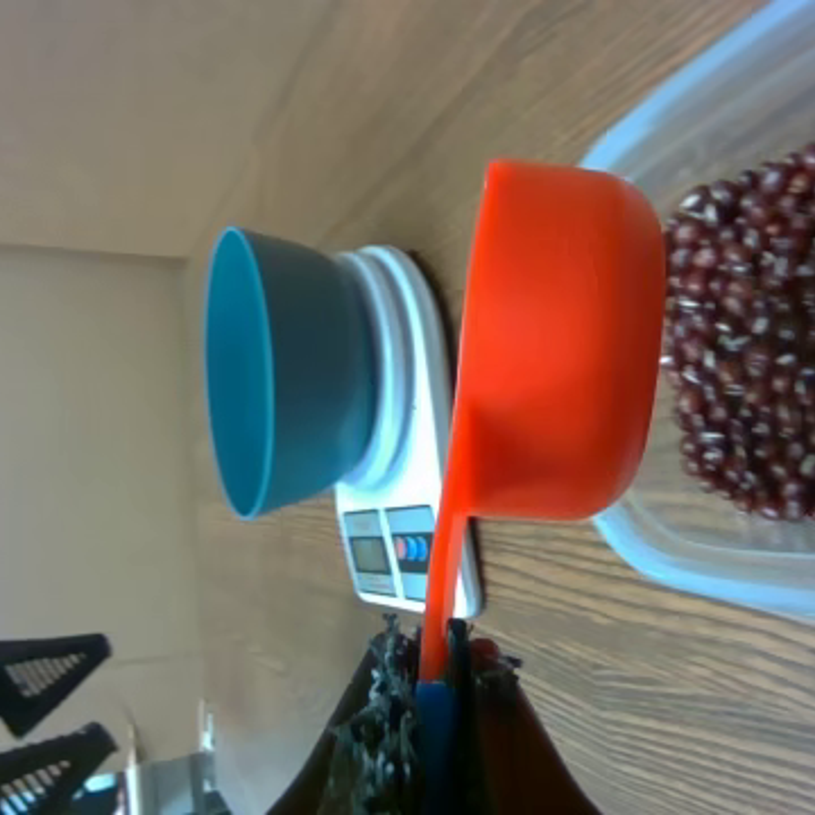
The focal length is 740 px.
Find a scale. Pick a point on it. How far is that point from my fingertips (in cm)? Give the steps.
Where the fingertips would meet: pixel (454, 673), depth ≈ 9.5 cm
Scale: pixel (388, 490), depth ≈ 43.3 cm
Forward = object depth − fingertip depth = 43.3 − 9.5 = 33.8 cm
Right of the fingertips ≈ -4.0 cm
Down from the fingertips ≈ 1.6 cm
Distance = √(forward² + right² + down²) = √(33.8² + (-4.0)² + 1.6²) = 34.1 cm
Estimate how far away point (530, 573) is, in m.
0.351
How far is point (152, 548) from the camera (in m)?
1.142
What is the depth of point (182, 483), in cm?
116.7
